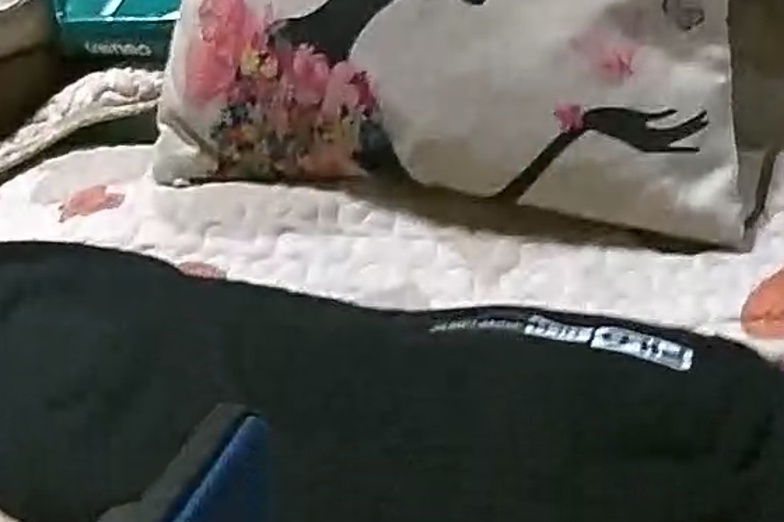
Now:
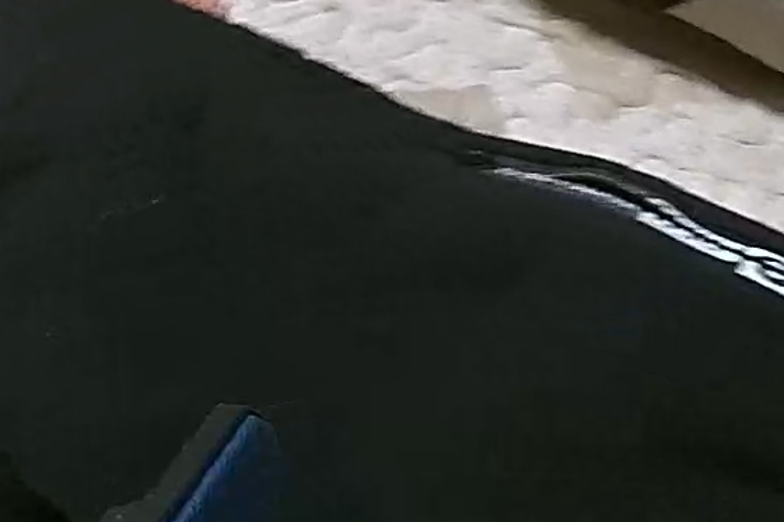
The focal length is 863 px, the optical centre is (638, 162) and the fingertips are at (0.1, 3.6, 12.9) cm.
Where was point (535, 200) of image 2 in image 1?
[459, 340]
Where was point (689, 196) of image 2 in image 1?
[552, 311]
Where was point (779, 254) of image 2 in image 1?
[615, 327]
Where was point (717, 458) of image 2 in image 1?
[606, 450]
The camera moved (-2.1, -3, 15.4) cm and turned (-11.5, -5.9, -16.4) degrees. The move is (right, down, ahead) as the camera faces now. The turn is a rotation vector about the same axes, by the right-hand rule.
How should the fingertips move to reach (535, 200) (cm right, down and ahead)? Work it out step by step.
In image 1: (459, 340)
Lens distortion: small
Corrected for the turn = (459, 340) rotated by (11.5, 5.9, 16.4) degrees = (534, 122)
Disparity in y = 122 − 200 = -78 px
Pixels from centre = 122 − 162 = -40 px
Depth = (focal length × move down − pixels from centre × move ahead) / disparity = (863 × (-3) − (-40) × 15.4) / (-78) = (-2589 − (-616)) / (-78) = -1973 / (-78) = 25.3 cm
Right of the camera = (x − centre x) × depth / focal length = (535 − 638) × 25.3 / 863 = -3.0 cm
Down from the camera = (y − centre y) × depth / focal length = (200 − 162) × 25.3 / 863 = 1.1 cm
From the fingertips = (right, down, depth) − fingertips = (-3.0, 1.1, 25.3) − (0.1, 3.6, 12.9) = (-3.1, -2.5, 12.4) cm
If I closed now, would that point be between the fingertips? no
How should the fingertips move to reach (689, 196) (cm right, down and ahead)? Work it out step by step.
In image 1: (552, 311)
Lens distortion: small
Corrected for the turn = (552, 311) rotated by (11.5, 5.9, 16.4) degrees = (627, 121)
Disparity in y = 121 − 196 = -75 px
Pixels from centre = 121 − 162 = -41 px
Depth = (focal length × move down − pixels from centre × move ahead) / disparity = (863 × (-3) − (-41) × 15.4) / (-75) = (-2589 − (-631.4)) / (-75) = -1957.6 / (-75) = 26.1 cm
Right of the camera = (x − centre x) × depth / focal length = (689 − 638) × 26.1 / 863 = 1.5 cm
Down from the camera = (y − centre y) × depth / focal length = (196 − 162) × 26.1 / 863 = 1.0 cm
From the fingertips = (right, down, depth) − fingertips = (1.5, 1.0, 26.1) − (0.1, 3.6, 12.9) = (1.4, -2.6, 13.2) cm
If I closed now, would that point be between the fingertips? no
